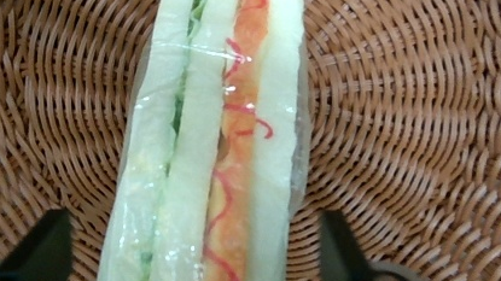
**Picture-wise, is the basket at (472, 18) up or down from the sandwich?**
up

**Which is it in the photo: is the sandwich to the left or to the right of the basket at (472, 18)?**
left

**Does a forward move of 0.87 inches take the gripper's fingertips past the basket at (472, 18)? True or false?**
false

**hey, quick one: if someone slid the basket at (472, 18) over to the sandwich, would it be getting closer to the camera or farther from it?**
closer

